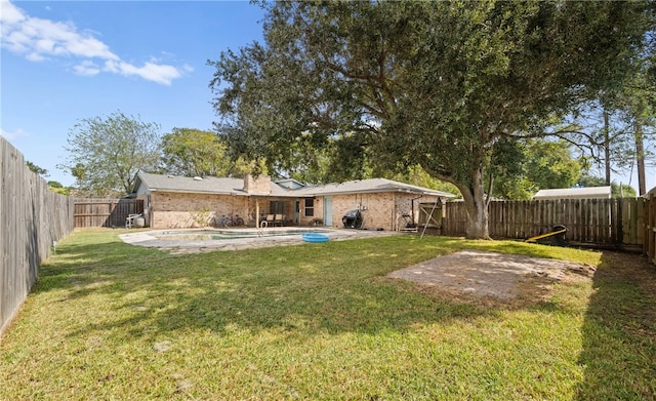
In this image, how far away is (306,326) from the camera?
337 centimetres

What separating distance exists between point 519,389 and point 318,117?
8106 mm

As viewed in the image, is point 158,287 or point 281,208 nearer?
point 158,287

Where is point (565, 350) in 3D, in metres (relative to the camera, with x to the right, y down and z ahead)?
(2.16, 1.37, 2.80)

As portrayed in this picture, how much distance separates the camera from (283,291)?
4.70 meters

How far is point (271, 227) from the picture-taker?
2081 cm

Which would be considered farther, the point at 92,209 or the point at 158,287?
the point at 92,209

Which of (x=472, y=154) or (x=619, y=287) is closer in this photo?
(x=619, y=287)

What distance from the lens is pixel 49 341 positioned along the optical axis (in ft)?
9.91

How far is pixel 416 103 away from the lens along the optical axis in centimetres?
710

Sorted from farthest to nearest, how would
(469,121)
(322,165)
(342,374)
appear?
(322,165), (469,121), (342,374)

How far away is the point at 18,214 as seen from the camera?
409 centimetres

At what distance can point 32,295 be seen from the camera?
14.6 ft

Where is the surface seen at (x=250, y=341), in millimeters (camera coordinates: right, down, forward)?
(-759, 1377, 3014)

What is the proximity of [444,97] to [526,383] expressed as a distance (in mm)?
5723

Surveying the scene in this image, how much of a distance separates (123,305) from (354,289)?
3185 millimetres

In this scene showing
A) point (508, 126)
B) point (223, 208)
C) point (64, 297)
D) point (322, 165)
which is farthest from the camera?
point (223, 208)

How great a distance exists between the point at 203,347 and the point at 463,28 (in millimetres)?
7095

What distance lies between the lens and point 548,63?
6996mm

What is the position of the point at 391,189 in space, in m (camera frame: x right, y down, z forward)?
(3.31, -0.59, 16.14)

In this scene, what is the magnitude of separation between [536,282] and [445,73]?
4495 millimetres

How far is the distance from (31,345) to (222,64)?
349 inches

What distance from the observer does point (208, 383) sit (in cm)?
233
